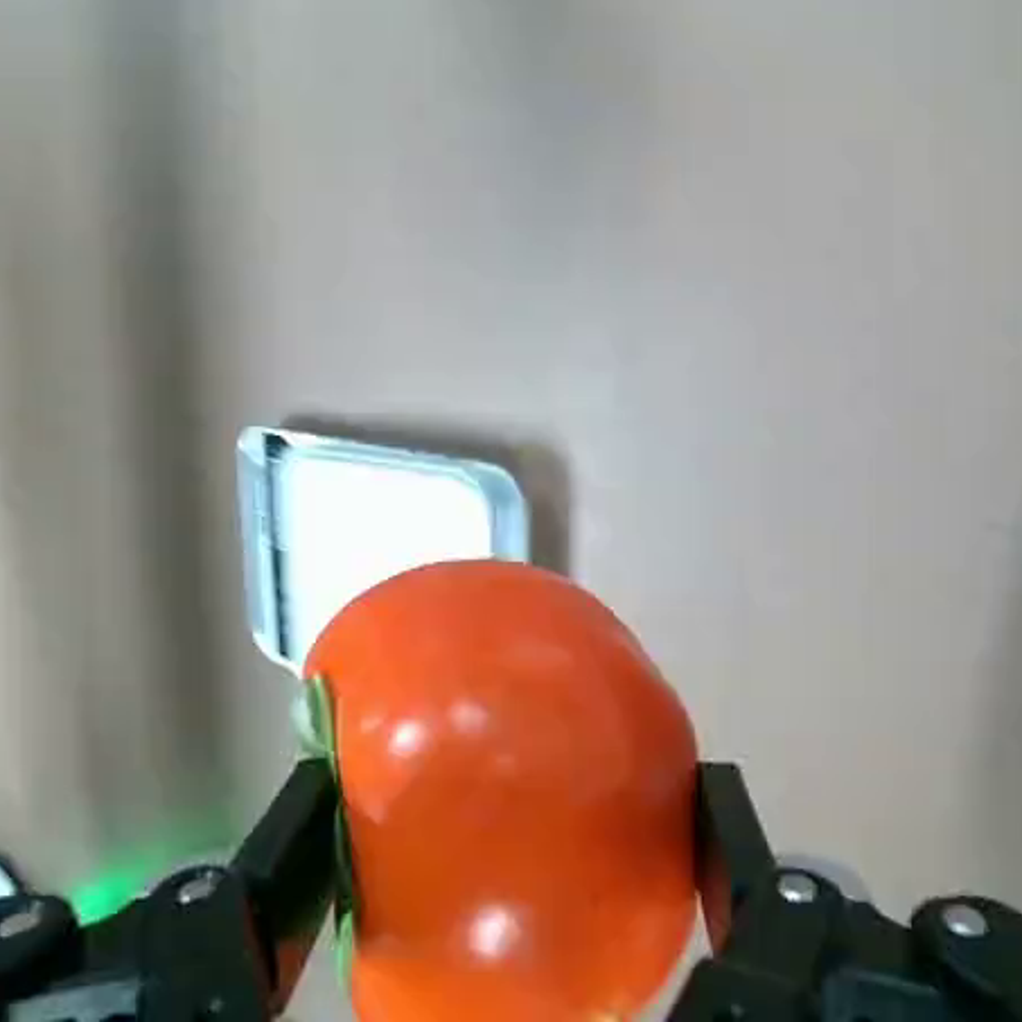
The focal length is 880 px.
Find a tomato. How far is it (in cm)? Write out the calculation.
Pixel: (515, 745)
Edge pixels: (347, 817), (693, 766)
Size in pixels = √((693 - 347)² + (817 - 766)²) = 350 px
Real size ≈ 5.4 cm
Depth = focal length · real size / size in pixels = 880 · 5.4 / 350 = 13.6 cm
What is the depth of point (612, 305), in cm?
38.7
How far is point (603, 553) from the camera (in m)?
0.415
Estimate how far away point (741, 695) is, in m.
0.393
